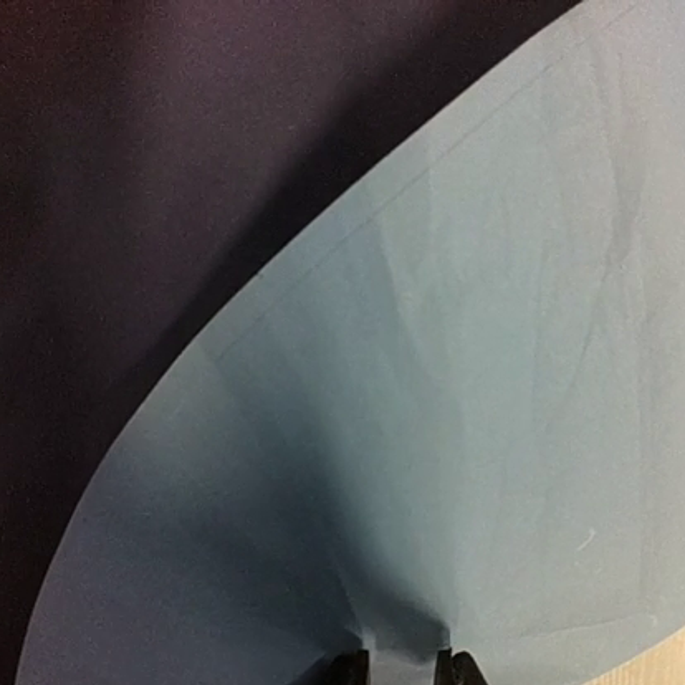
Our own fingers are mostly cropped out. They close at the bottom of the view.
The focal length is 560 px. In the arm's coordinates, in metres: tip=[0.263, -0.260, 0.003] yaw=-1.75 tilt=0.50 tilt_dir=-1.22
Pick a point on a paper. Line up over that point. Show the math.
Paper: pixel (606, 356)
Going straight down, the gripper lands at: (404, 663)
Gap right in the picture: about 0.040 m
Gap up in the picture: about 0.055 m
Picture right, in the arm's axes = (cos(yaw), sin(yaw)) = (cos(-1.75), sin(-1.75)) = (-0.178, -0.984)
Picture up, in the arm's axes = (-sin(yaw), cos(yaw)) = (0.984, -0.178)
Move = gap right * picture right + gap up * picture up = 0.040 * (-0.178, -0.984) + 0.055 * (0.984, -0.178) = (0.047, -0.049) m
Goal = tip + move = (0.263, -0.260) + (0.047, -0.049) = (0.310, -0.309) m
Length of the move = sqrt(0.047^2 + (-0.049)^2) = 0.068 m
Lined up already (within 0.02 m)? 0.068 >= 0.02, so no
